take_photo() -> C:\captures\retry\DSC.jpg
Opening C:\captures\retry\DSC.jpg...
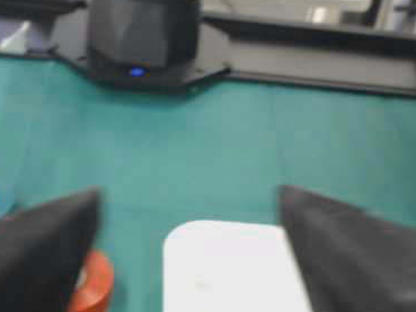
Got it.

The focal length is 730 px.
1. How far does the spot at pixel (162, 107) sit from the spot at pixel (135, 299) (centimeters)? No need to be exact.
Roughly 68 cm
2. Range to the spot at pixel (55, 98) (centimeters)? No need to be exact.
Roughly 75 cm
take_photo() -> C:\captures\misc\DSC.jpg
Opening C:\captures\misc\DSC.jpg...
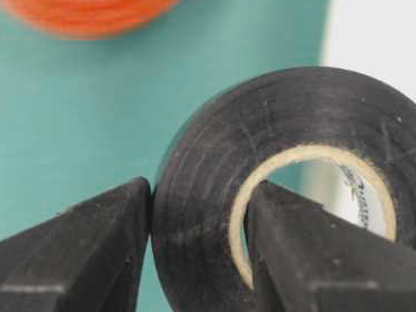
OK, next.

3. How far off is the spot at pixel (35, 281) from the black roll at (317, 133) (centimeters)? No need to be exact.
Roughly 8 cm
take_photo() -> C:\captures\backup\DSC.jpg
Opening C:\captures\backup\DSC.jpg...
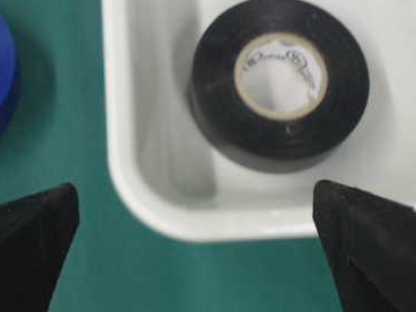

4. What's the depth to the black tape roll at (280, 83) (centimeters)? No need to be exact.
Roughly 31 cm
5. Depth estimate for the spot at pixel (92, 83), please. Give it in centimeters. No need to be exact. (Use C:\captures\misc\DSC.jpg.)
Roughly 23 cm
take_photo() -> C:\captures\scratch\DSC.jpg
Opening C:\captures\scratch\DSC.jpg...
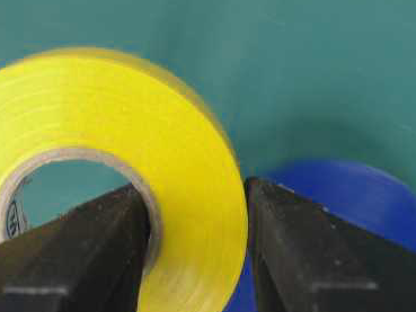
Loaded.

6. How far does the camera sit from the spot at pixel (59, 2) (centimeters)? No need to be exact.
Roughly 23 cm
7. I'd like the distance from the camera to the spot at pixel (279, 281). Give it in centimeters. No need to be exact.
Roughly 12 cm
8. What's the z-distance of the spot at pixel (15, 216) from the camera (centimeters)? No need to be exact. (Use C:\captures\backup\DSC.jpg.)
Roughly 12 cm
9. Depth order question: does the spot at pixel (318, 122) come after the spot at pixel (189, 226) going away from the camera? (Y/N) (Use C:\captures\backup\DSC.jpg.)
Y
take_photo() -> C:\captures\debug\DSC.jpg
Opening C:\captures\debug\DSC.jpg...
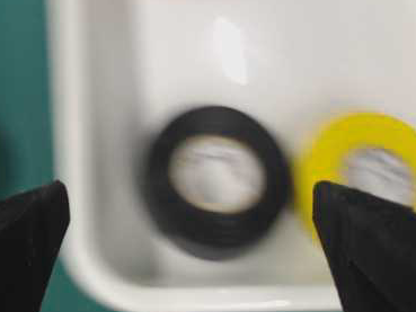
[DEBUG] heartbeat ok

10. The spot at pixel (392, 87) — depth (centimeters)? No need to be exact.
Roughly 39 cm
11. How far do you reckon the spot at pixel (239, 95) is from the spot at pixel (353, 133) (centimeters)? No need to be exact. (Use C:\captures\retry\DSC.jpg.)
Roughly 13 cm
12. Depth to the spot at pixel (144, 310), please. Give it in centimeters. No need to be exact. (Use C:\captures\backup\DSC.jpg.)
Roughly 27 cm
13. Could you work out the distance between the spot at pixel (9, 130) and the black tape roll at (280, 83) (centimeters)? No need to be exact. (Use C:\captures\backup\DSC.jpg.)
Roughly 11 cm
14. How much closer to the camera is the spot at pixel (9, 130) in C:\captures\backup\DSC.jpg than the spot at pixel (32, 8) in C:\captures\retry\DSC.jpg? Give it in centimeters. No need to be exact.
67 cm
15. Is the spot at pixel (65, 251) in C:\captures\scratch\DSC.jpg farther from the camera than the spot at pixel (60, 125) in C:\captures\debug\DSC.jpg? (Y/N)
N
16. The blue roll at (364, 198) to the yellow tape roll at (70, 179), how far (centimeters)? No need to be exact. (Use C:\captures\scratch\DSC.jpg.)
Roughly 9 cm
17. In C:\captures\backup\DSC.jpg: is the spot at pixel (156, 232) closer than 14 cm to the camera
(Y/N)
N
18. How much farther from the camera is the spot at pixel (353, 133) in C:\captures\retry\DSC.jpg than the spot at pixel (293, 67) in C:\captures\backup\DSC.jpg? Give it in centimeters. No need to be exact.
46 cm
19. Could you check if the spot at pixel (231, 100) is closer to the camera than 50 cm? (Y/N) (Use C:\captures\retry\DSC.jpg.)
N
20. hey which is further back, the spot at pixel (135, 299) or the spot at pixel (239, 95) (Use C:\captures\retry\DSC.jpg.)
The spot at pixel (239, 95)
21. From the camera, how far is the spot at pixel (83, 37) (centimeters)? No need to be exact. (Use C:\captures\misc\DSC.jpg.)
Roughly 23 cm
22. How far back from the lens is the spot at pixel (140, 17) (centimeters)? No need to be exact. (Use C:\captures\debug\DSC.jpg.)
Roughly 39 cm
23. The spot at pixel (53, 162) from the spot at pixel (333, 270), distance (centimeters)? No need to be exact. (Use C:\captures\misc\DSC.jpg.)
Roughly 15 cm
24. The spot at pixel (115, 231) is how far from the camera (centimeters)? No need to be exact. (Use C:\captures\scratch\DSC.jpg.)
Roughly 12 cm
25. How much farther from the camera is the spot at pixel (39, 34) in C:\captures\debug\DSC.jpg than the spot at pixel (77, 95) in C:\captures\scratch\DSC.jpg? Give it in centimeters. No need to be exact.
24 cm
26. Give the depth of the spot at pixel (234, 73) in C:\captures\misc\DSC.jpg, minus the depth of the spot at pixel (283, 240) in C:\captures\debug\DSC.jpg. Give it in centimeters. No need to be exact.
-10 cm
